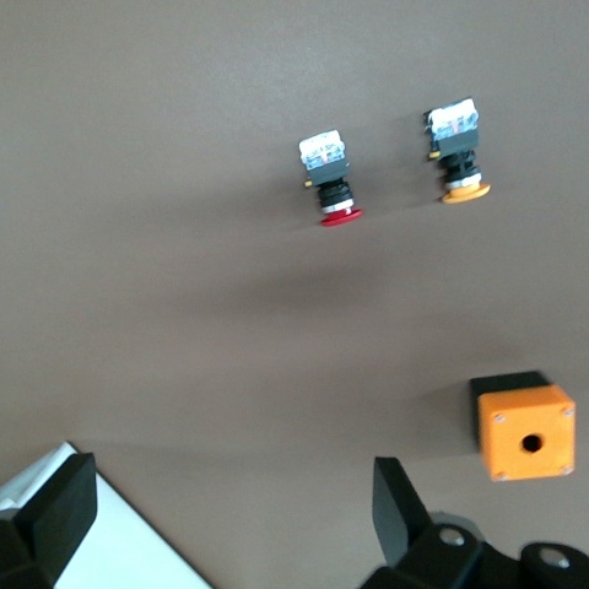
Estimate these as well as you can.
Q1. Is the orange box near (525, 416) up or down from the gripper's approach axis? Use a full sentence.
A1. To aim directly at the orange box near (525, 416), the end effector must shift, in its own frame, down.

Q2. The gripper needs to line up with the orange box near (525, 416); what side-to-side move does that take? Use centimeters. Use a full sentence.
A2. Centering the tool tip on the orange box near (525, 416) calls for a sideways translation of 24.6 cm to the right.

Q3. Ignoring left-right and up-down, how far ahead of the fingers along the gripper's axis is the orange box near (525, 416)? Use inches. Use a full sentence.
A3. The gripper's remaining advance to be level with the orange box near (525, 416) is 10.1 in.

